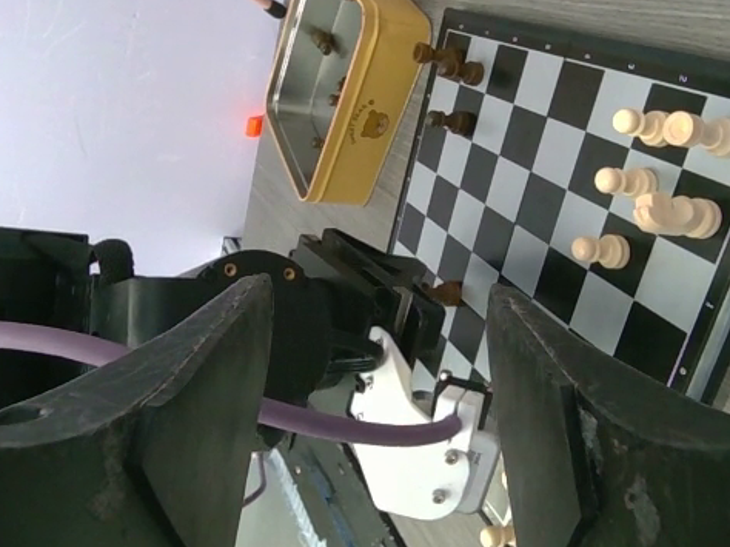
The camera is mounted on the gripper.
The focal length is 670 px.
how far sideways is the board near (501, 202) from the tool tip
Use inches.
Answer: 3 in right
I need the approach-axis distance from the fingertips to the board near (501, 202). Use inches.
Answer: Approximately 7 in
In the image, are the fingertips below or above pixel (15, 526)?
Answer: Above
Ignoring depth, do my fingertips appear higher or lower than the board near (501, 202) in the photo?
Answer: Lower
